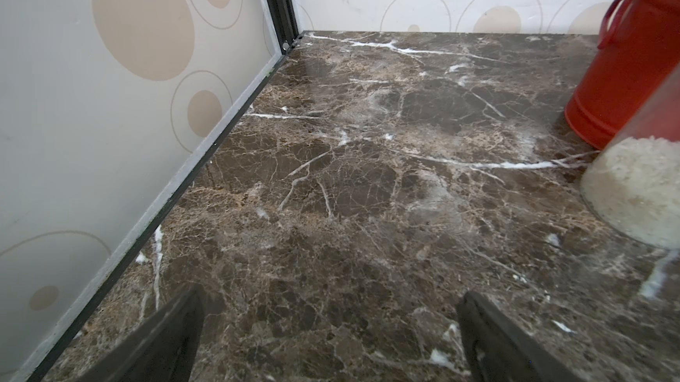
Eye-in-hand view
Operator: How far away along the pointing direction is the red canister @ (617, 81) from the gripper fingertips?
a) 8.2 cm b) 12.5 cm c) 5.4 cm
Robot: b
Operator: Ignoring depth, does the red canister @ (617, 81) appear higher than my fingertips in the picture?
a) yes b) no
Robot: a
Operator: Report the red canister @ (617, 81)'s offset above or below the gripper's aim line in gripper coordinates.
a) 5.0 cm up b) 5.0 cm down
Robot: a
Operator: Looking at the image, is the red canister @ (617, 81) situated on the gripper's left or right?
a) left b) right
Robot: b
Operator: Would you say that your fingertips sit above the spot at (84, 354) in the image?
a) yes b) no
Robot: a
